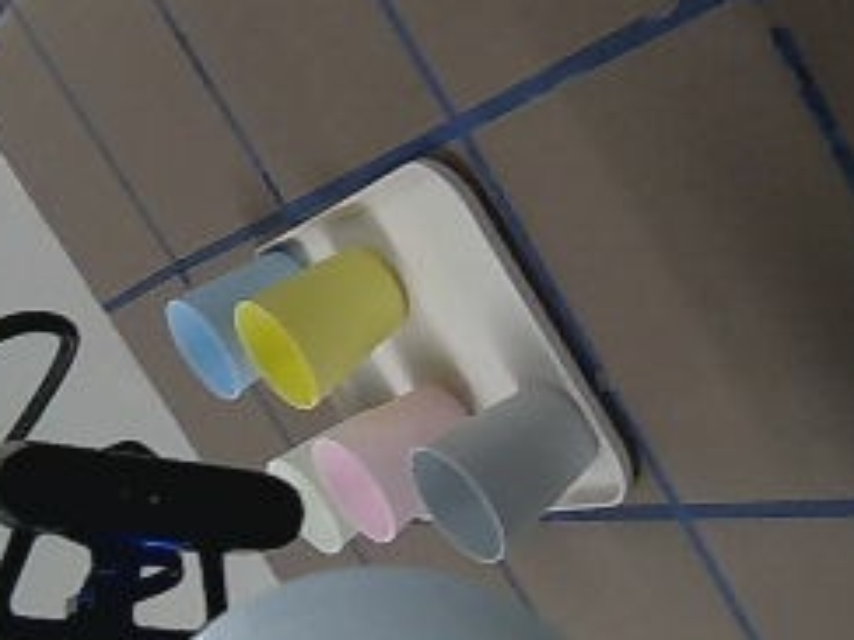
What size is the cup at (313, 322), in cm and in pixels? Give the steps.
Actual span ≈ 9.9 cm
Opposite edges: (261, 370), (382, 259)
Span in pixels = sqrt((382 - 261)^2 + (370 - 259)^2) = 164 px
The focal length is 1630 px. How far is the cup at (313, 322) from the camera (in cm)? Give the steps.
Depth = focal length * actual span / span in pixels = 1630 * 9.9 / 164 = 98.4 cm
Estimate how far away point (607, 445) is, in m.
0.88
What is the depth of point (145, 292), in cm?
135.0
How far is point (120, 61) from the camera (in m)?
1.11
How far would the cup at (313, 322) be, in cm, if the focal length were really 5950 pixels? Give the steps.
Depth = focal length * actual span / span in pixels = 5950 * 9.9 / 164 = 359.2 cm
